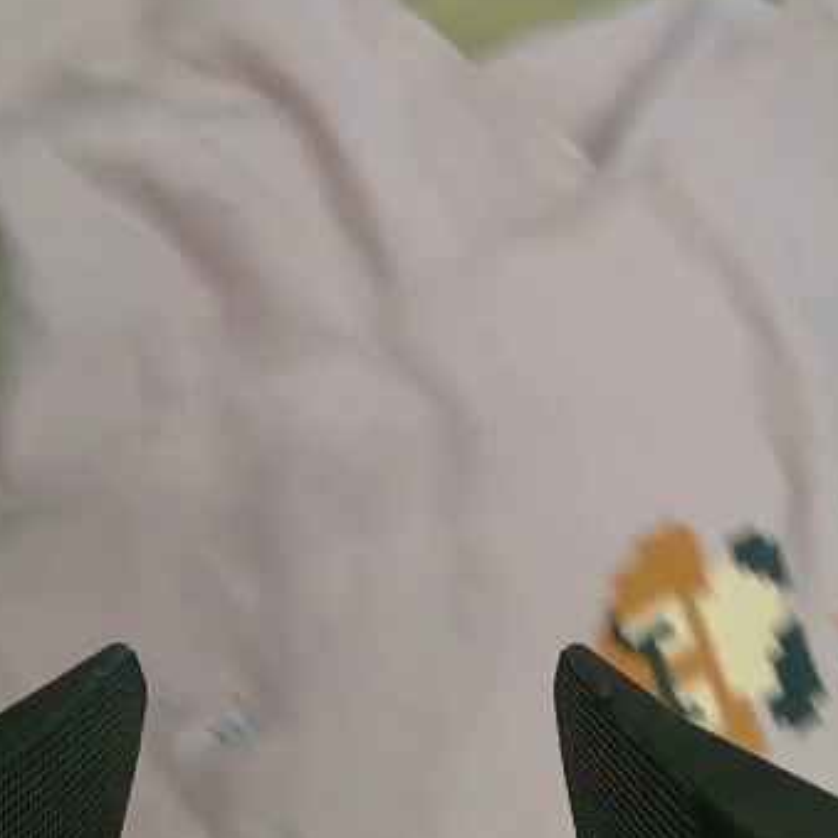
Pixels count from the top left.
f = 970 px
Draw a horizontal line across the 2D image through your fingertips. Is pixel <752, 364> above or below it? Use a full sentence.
Pixel <752, 364> appears above the fingertips in the 2D image.

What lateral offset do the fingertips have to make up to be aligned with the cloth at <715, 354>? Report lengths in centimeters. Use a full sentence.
For the fingers to line up with the cloth at <715, 354>, the hand should shift 12.7cm to the right.

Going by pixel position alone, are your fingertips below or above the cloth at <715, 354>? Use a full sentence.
In the picture, the fingertips are below the cloth at <715, 354>.

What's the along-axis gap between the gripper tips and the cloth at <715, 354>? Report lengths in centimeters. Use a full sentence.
Counting only the direction the gripper points, the cloth at <715, 354> is ahead of the jaw tips by 19.7cm.

